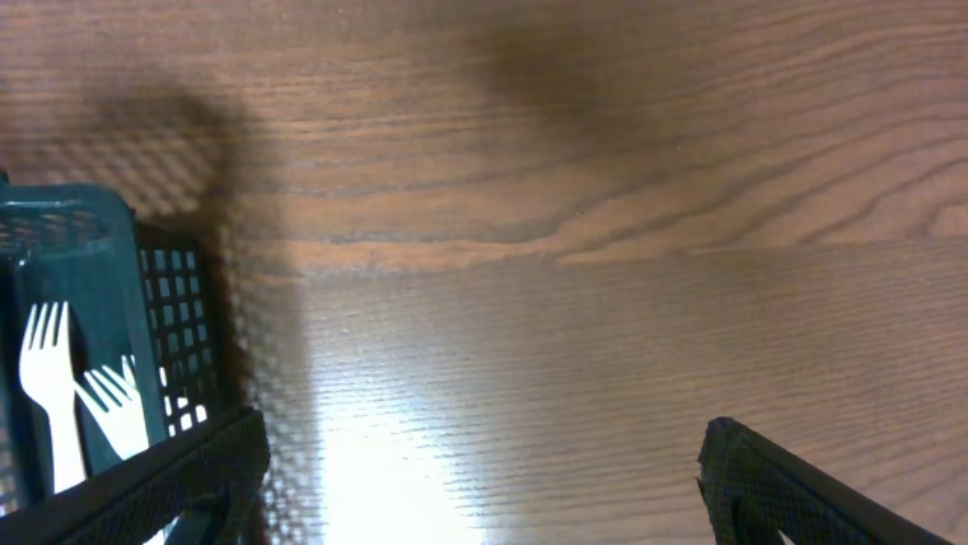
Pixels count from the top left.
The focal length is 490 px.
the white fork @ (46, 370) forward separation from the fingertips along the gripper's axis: 13 centimetres
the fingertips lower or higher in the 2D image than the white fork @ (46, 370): lower
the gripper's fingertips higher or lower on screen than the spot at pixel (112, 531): higher
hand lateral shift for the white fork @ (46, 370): left 23 centimetres
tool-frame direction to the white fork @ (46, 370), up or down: down
